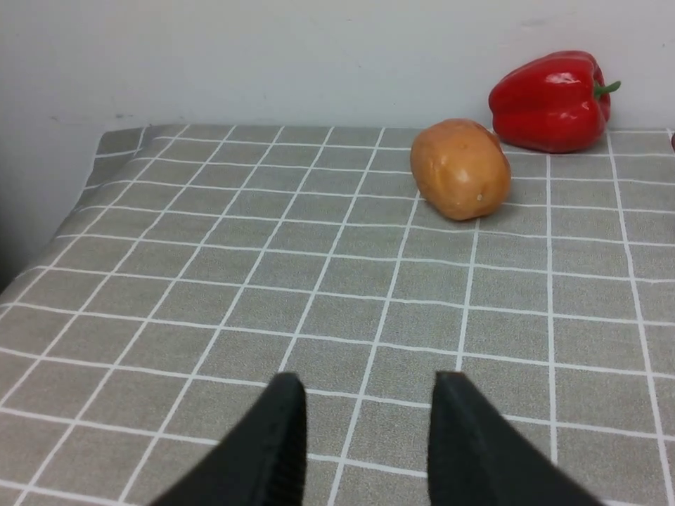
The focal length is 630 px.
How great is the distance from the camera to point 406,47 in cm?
53.0

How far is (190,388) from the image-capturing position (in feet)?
1.100

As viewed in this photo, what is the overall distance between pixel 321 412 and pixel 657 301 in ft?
0.660

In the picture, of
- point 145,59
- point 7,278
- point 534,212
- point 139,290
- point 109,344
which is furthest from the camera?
point 7,278

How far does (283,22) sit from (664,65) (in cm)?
30.9

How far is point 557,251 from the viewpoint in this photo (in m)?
0.402

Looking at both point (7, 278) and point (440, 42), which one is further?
point (7, 278)

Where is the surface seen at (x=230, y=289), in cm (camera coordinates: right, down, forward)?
(-6.7, 2.3, 40.1)

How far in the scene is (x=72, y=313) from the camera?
39.4 centimetres

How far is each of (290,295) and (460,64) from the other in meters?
0.265

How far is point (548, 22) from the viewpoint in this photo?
49.6cm

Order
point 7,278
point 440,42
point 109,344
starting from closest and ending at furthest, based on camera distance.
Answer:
1. point 109,344
2. point 440,42
3. point 7,278

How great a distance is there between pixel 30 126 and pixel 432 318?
1.644 ft

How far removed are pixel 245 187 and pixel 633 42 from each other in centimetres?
32.2

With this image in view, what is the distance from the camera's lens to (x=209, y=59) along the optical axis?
57.4cm

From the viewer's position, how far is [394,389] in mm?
324

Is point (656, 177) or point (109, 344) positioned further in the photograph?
point (656, 177)

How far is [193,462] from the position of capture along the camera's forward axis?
0.977 feet

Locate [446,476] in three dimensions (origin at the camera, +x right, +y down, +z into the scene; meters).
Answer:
(0.017, 0.036, 0.101)

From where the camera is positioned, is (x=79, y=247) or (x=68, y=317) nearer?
(x=68, y=317)

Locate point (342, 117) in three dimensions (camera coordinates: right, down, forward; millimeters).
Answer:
(5, -125, 583)

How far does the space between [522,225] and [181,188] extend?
265 mm

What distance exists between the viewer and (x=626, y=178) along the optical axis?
46.4cm
